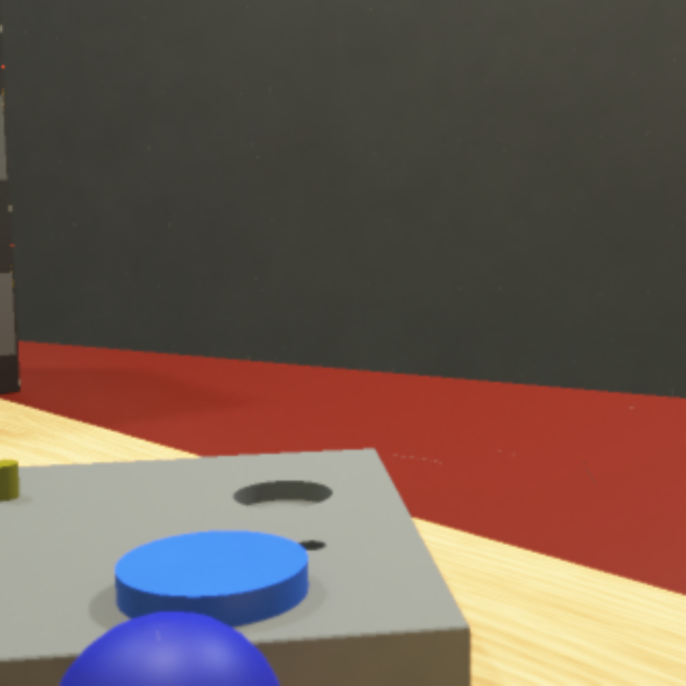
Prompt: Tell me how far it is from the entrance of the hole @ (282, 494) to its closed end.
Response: Approximately 0.7 cm.

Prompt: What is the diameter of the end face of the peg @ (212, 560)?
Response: Approximately 4.6 cm.

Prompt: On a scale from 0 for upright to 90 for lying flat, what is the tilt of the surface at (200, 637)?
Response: Approximately 68°.

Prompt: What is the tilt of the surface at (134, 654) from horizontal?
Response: Approximately 25°.

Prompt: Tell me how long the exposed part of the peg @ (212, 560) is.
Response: Approximately 0.8 cm.

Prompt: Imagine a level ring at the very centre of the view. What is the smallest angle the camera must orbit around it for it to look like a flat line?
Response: Approximately 9°.

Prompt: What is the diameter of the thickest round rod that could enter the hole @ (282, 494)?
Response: Approximately 3.1 cm.

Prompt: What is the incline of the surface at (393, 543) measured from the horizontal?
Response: Approximately 0°.

